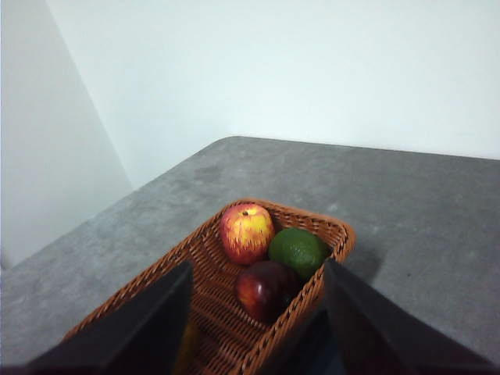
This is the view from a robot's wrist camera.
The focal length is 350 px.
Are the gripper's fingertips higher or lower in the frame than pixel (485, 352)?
In the frame, the gripper's fingertips appear higher than pixel (485, 352).

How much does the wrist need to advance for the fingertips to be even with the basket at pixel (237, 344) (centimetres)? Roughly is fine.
17 cm ahead.

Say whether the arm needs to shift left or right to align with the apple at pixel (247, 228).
I'd say left.

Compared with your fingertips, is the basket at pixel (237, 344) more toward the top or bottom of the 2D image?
The basket at pixel (237, 344) is nearer the bottom of the 2D image than the fingertips.

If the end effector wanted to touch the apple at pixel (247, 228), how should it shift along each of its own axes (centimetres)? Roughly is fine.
Move the gripper 1 cm left, 13 cm down and 27 cm forward.

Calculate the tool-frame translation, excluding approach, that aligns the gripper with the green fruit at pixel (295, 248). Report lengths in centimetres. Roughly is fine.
You'd move 4 cm right and 13 cm down.

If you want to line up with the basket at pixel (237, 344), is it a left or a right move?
My answer: left.

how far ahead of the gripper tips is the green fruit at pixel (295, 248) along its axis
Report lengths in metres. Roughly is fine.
It's 0.23 m.

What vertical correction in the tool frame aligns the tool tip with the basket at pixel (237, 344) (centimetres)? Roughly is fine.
You'd move 21 cm down.

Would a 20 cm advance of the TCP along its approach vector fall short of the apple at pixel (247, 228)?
yep

